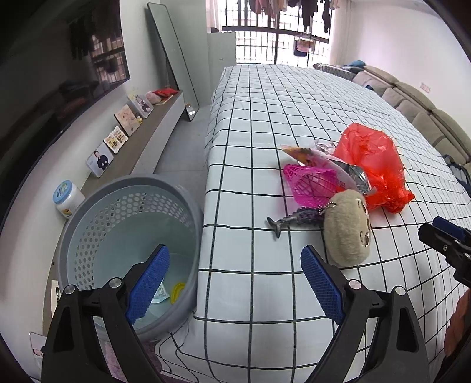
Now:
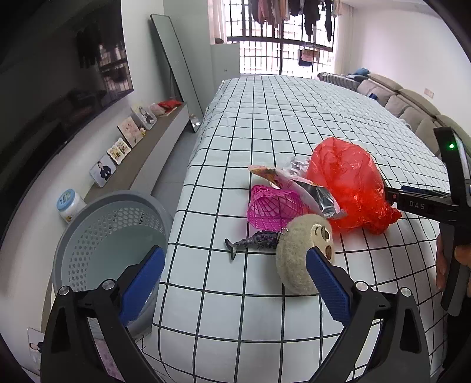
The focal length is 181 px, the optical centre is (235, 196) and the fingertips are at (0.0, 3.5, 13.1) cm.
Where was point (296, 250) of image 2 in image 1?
[348, 221]
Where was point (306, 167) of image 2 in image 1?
[332, 150]
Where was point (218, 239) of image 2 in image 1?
[258, 217]
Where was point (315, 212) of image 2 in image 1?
[352, 188]
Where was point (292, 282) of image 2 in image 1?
[344, 252]
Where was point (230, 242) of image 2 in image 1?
[273, 220]
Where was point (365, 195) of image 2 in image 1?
[390, 175]
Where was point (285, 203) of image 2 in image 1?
[318, 182]
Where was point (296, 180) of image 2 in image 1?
[332, 159]
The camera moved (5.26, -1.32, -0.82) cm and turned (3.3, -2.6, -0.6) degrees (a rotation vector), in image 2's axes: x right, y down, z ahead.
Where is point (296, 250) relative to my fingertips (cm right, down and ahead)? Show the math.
In image 1: (348, 221)
Lens distortion: too large to triangulate
Depth by eye ≈ 13.3 cm
Right of the camera ≈ 4.9 cm
Down from the camera ≈ 4.3 cm
Offset = (right, down, depth) - fingertips = (4.9, 4.3, 13.3) - (0.0, 3.5, 13.1) = (4.9, 0.8, 0.2) cm
Would closing now pinch that exact spot? maybe
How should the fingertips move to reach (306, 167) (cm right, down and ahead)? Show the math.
In image 1: (332, 150)
Lens distortion: too large to triangulate
Depth by eye ≈ 24.0 cm
Right of the camera ≈ 10.2 cm
Down from the camera ≈ -4.1 cm
Offset = (right, down, depth) - fingertips = (10.2, -4.1, 24.0) - (0.0, 3.5, 13.1) = (10.2, -7.6, 10.9) cm
Would closing now pinch that exact spot? no
